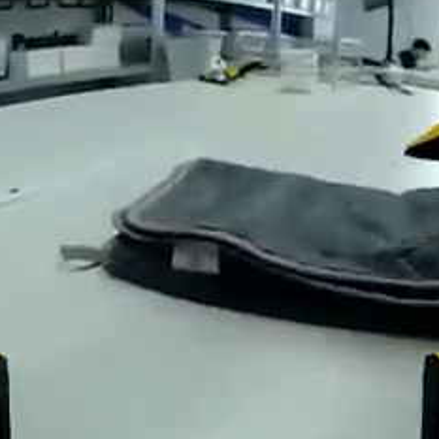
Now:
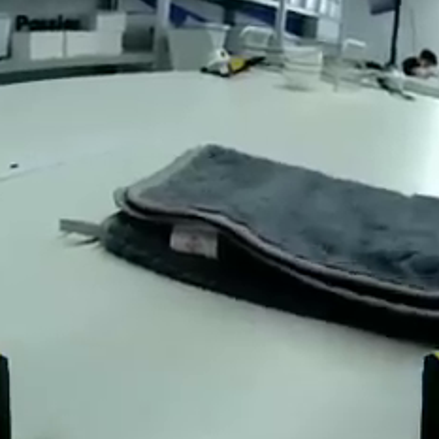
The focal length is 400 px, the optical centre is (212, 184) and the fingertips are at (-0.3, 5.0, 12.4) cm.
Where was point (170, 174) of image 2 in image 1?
[165, 192]
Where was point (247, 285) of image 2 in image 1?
[252, 298]
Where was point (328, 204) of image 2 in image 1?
[324, 208]
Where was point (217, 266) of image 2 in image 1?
[220, 282]
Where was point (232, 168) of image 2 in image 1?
[226, 180]
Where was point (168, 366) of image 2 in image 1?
[171, 384]
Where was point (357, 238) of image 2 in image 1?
[354, 239]
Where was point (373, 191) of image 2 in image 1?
[366, 191]
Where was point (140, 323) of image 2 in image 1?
[142, 343]
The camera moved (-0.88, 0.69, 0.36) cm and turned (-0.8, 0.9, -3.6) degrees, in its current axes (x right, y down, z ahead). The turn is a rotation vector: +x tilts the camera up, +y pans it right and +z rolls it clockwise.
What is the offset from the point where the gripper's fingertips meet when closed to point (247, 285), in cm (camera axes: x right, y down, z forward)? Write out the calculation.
Same point in image 1: (252, 298)
Lens distortion: small
Corrected for the turn = (252, 298) rotated by (0.8, -0.9, 3.6) degrees = (239, 294)
Parallax in y = 294 - 285 = 9 px, too small to triangulate
Depth by eye ≈ 22.9 cm
Right of the camera ≈ 2.1 cm
Down from the camera ≈ 5.9 cm
From the fingertips = (right, down, depth) - fingertips = (2.1, 5.9, 22.9) - (-0.3, 5.0, 12.4) = (2.4, 0.9, 10.5) cm
Would closing now pinch that exact spot? no
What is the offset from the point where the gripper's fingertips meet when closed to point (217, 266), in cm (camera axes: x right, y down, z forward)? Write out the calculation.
Same point in image 1: (220, 282)
Lens distortion: small
Corrected for the turn = (220, 282) rotated by (0.8, -0.9, 3.6) degrees = (208, 276)
Parallax in y = 276 - 266 = 10 px
Pixels from centre = 276 - 184 = 92 px
Depth = (focal length * move down - pixels from centre * move ahead) / parallax = (400 * 0.69 - 92 * 0.36) / 10 = (276 - 33.12) / 10 = 242.88 / 10 = 24.3 cm
Right of the camera = (x - centre x) * depth / focal length = (217 - 212) * 24.3 / 400 = 0.3 cm
Down from the camera = (y - centre y) * depth / focal length = (266 - 184) * 24.3 / 400 = 5.0 cm
From the fingertips = (right, down, depth) - fingertips = (0.3, 5.0, 24.3) - (-0.3, 5.0, 12.4) = (0.6, 0.0, 11.9) cm
Would closing now pinch that exact spot? no
